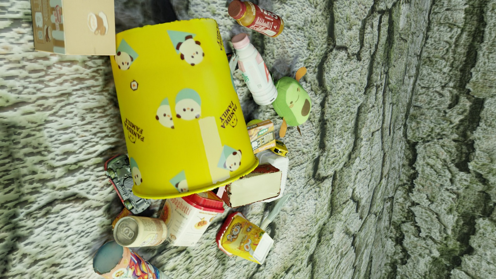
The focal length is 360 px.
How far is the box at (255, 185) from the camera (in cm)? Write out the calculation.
Edges: (223, 192), (281, 177)
Actual size: about 16.2 cm
Size in pixels = sqrt((281 - 223)^2 + (192 - 177)^2) = 60 px
Depth = focal length * actual size / size in pixels = 360 * 16.2 / 60 = 97.2 cm
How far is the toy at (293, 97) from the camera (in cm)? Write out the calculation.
Edges: (292, 77), (300, 134)
Actual size: about 17.2 cm
Size in pixels = sqrt((300 - 292)^2 + (134 - 77)^2) = 58 px
Depth = focal length * actual size / size in pixels = 360 * 17.2 / 58 = 106.8 cm
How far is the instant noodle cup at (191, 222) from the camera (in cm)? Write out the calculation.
Edges: (161, 211), (224, 211)
Actual size: about 14.1 cm
Size in pixels = 224 - 161 = 63 px
Depth = focal length * actual size / size in pixels = 360 * 14.1 / 63 = 80.6 cm
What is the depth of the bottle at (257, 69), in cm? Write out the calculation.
Edges: (237, 34), (270, 104)
Actual size: about 19.5 cm
Size in pixels = sqrt((270 - 237)^2 + (104 - 34)^2) = 77 px
Depth = focal length * actual size / size in pixels = 360 * 19.5 / 77 = 91.2 cm
